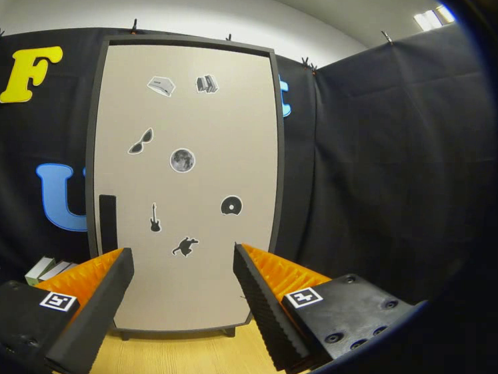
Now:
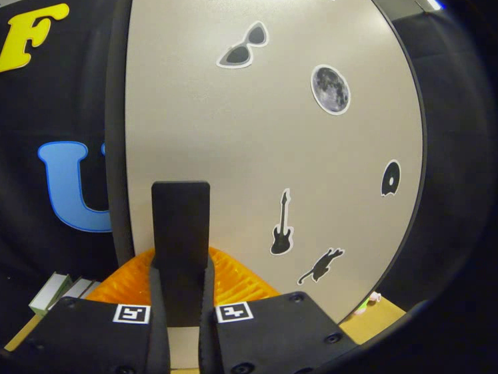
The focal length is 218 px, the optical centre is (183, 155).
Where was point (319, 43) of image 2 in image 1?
[183, 135]
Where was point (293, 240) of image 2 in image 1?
[161, 226]
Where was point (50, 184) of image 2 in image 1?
[44, 194]
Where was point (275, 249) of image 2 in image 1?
[152, 229]
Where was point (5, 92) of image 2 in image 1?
[10, 119]
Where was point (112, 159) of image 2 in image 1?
[89, 181]
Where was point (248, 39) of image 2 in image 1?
[142, 139]
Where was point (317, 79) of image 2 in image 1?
[174, 156]
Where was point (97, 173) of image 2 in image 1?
[78, 188]
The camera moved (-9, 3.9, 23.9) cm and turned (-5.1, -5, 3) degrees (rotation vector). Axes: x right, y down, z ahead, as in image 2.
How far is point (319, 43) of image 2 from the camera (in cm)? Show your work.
Same point in image 1: (183, 135)
Lens distortion: too large to triangulate
Depth by eye ≈ 14.1 cm
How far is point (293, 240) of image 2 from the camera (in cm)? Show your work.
Same point in image 1: (161, 226)
Lens distortion: too large to triangulate
Depth by eye ≈ 15.0 cm
